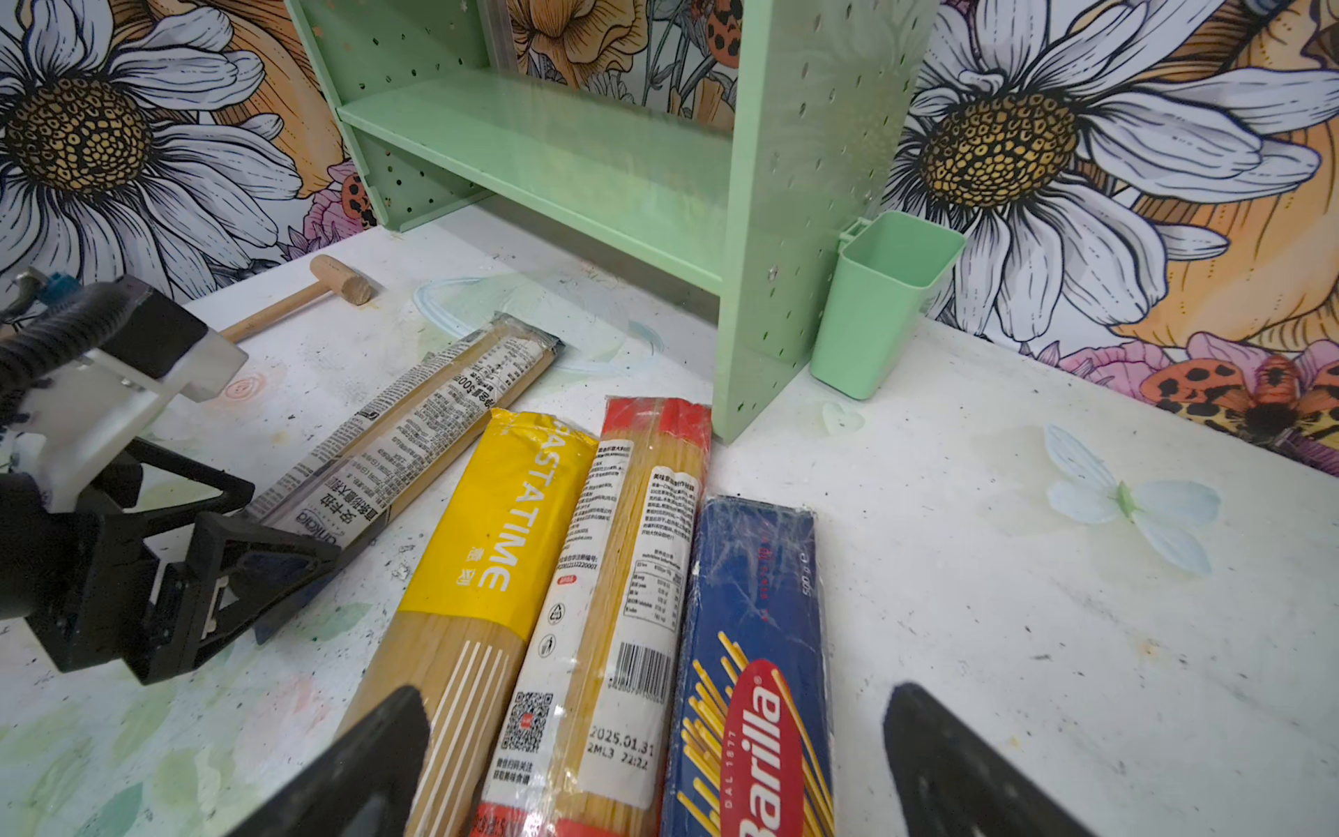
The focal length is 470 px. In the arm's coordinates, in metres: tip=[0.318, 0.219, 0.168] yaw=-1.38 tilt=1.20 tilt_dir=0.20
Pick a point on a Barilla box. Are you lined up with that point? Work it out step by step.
Barilla box: pixel (750, 748)
Going straight down, the gripper lands at: (659, 804)
Gap right in the picture ~ 0.039 m
Gap up in the picture ~ 0.016 m
Picture right, in the arm's axes = (cos(yaw), sin(yaw)) = (cos(-1.38), sin(-1.38)) = (0.190, -0.982)
Picture up, in the arm's axes = (-sin(yaw), cos(yaw)) = (0.982, 0.190)
Move = gap right * picture right + gap up * picture up = 0.039 * (0.190, -0.982) + 0.016 * (0.982, 0.190) = (0.023, -0.035) m
Target = tip + move = (0.318, 0.219) + (0.023, -0.035) = (0.341, 0.184) m
Distance to move = sqrt(0.023**2 + (-0.035)**2) = 0.042 m
Lined up (within 0.02 m)? 0.042 >= 0.02, so no
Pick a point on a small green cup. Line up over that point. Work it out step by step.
Small green cup: pixel (895, 251)
Going straight down, the gripper lands at: (659, 804)
Gap right in the picture ~ 0.190 m
Gap up in the picture ~ 0.317 m
Picture right, in the arm's axes = (cos(yaw), sin(yaw)) = (cos(-1.38), sin(-1.38)) = (0.190, -0.982)
Picture up, in the arm's axes = (-sin(yaw), cos(yaw)) = (0.982, 0.190)
Move = gap right * picture right + gap up * picture up = 0.190 * (0.190, -0.982) + 0.317 * (0.982, 0.190) = (0.347, -0.126) m
Target = tip + move = (0.318, 0.219) + (0.347, -0.126) = (0.665, 0.093) m
Distance to move = sqrt(0.347**2 + (-0.126)**2) = 0.369 m
Already lined up (within 0.02 m)? 0.369 >= 0.02, so no
